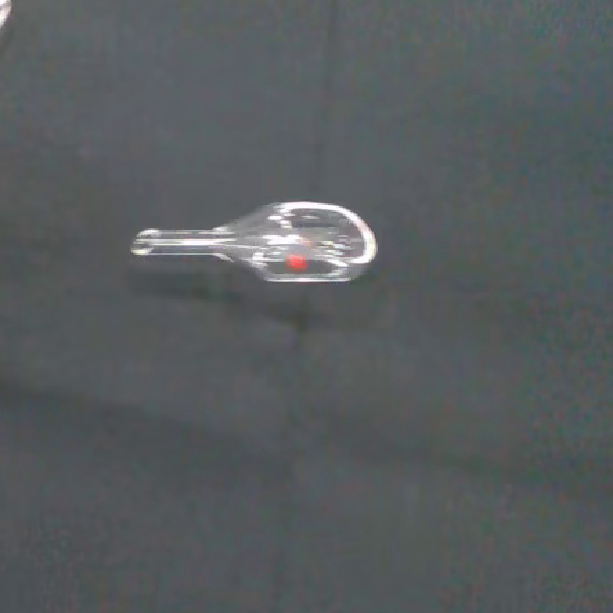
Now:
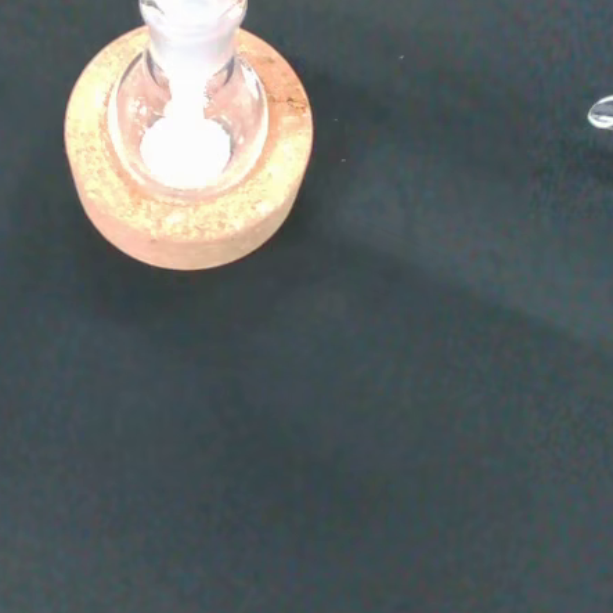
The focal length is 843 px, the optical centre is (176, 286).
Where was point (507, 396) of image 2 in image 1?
[96, 464]
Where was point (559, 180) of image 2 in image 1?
[123, 297]
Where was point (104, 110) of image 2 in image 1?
out of view
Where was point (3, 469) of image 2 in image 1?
out of view
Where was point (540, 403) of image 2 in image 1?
[123, 464]
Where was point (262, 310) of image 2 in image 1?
out of view
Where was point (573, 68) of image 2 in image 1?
[126, 220]
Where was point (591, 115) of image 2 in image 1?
[134, 247]
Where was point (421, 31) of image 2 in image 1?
[8, 210]
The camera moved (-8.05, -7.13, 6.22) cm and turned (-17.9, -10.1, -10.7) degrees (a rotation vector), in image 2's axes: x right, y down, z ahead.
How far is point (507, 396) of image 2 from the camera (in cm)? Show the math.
Same point in image 1: (96, 464)
Lens distortion: small
Corrected for the turn = (96, 464) rotated by (17.9, 10.1, 10.7) degrees = (239, 195)
Shift in x = 239 − 507 = -268 px
Pixels from centre = 239 − 176 = 63 px
Depth = (focal length × move right − pixels from centre × move ahead) ÷ shift = (843 × (-8.05) − 63 × 6.22) ÷ (-268) = (-6786.15 − 391.86) ÷ (-268) = -7178.01 ÷ (-268) = 26.8 cm
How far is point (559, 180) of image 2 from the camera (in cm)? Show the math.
Same point in image 1: (123, 297)
Lens distortion: small
Corrected for the turn = (123, 297) rotated by (17.9, 10.1, 10.7) degrees = (298, 30)
Shift in x = 298 − 559 = -261 px
Pixels from centre = 298 − 176 = 122 px
Depth = (focal length × move right − pixels from centre × move ahead) ÷ shift = (843 × (-8.05) − 122 × 6.22) ÷ (-261) = (-6786.15 − 758.84) ÷ (-261) = -7544.99 ÷ (-261) = 28.9 cm
